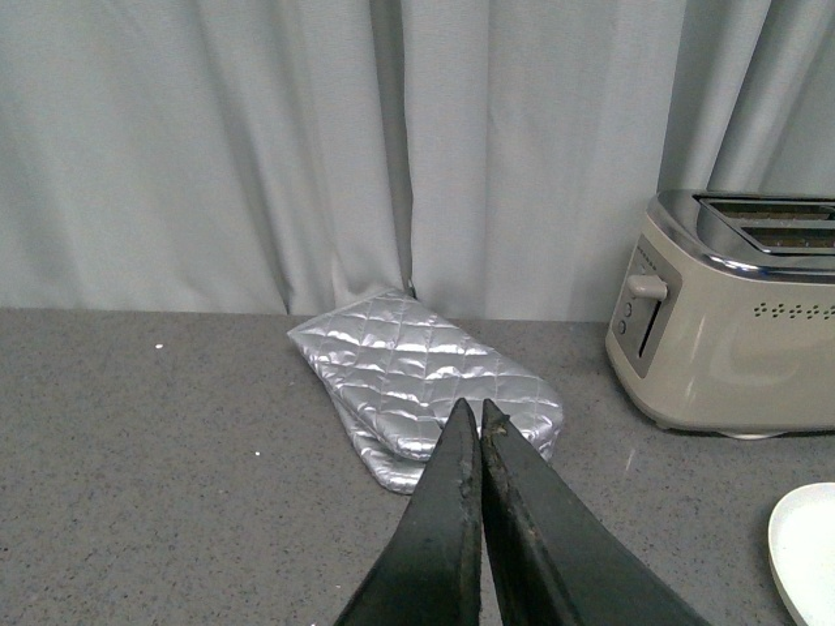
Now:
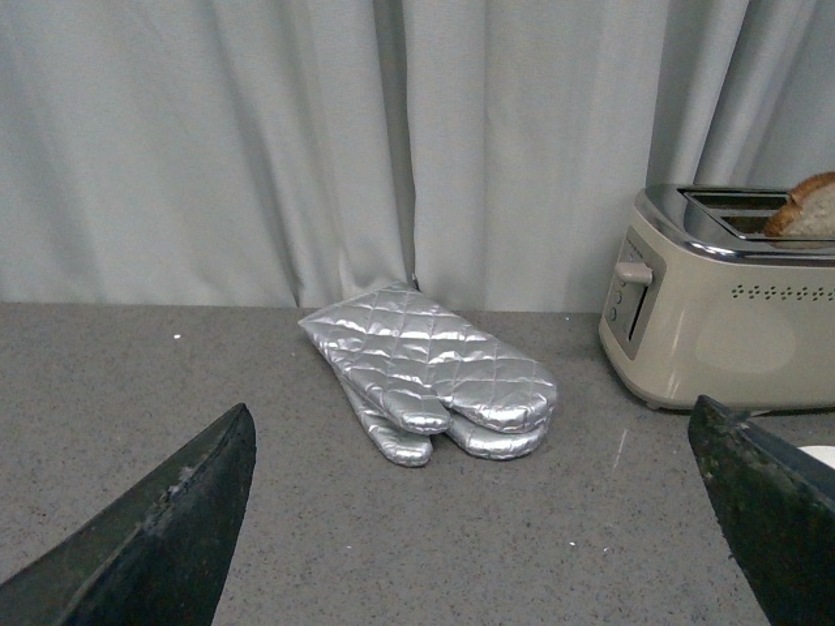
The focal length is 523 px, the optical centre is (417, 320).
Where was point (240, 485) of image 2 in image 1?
on the gripper
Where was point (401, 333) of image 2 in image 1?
[396, 345]
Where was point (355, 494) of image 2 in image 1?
[346, 526]
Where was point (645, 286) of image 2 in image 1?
[658, 301]
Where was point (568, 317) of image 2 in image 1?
[572, 327]
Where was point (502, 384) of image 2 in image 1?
[505, 404]
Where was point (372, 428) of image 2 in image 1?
[365, 451]
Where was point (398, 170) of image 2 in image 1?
[394, 171]
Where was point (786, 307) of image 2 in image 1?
[811, 326]
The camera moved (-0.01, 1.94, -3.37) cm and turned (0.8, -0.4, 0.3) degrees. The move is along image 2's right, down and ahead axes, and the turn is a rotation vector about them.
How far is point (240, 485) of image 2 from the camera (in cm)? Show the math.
Same point in image 1: it moves with the camera, so can't triangulate
Depth by eye ~ 9.1 cm
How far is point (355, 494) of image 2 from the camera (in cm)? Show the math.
Same point in image 1: (346, 526)
Lens distortion: small
Corrected for the turn = (346, 526) rotated by (-0.8, 0.4, -0.3) degrees = (350, 535)
Disparity in y = 535 - 494 = 41 px
Pixels from centre = 535 - 320 = 215 px
Depth = (focal length * move down - pixels from centre * move ahead) / disparity = (523 * 1.94 - 215 * (-3.37)) / 41 = (1014.62 - (-724.55)) / 41 = 1739.17 / 41 = 42.4 cm
